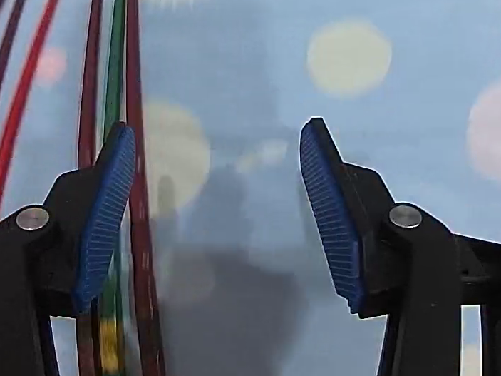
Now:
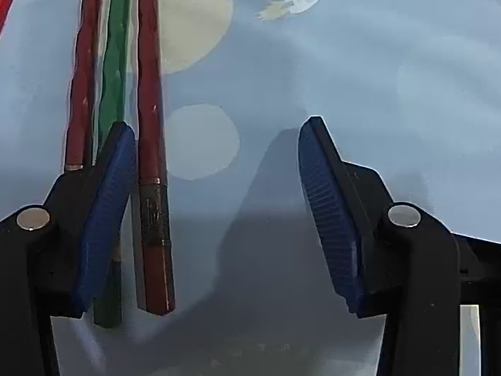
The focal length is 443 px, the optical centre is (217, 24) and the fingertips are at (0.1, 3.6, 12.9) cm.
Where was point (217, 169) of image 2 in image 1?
[200, 298]
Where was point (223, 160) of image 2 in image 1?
[205, 290]
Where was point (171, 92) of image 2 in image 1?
[159, 236]
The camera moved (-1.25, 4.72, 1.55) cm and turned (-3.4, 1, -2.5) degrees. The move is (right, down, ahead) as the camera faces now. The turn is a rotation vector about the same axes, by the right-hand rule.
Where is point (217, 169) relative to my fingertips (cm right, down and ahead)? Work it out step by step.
In image 1: (200, 298)
Lens distortion: too large to triangulate
Estimated depth ≈ 12.5 cm
Right of the camera ≈ 0.0 cm
Down from the camera ≈ 4.3 cm
From the fingertips = (right, down, depth) − fingertips = (0.0, 4.3, 12.5) − (0.1, 3.6, 12.9) = (-0.1, 0.7, -0.4) cm
Between the fingers? yes
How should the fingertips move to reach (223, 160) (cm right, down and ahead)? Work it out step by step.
In image 1: (205, 290)
Lens distortion: too large to triangulate
Estimated depth ≈ 12.6 cm
Right of the camera = (x − centre x) × depth ÷ focal length = (223 − 217) × 12.6 ÷ 443 = 0.2 cm
Down from the camera = (y − centre y) × depth ÷ focal length = (160 − 24) × 12.6 ÷ 443 = 3.9 cm
From the fingertips = (right, down, depth) − fingertips = (0.2, 3.9, 12.6) − (0.1, 3.6, 12.9) = (0.1, 0.3, -0.3) cm
Between the fingers? yes
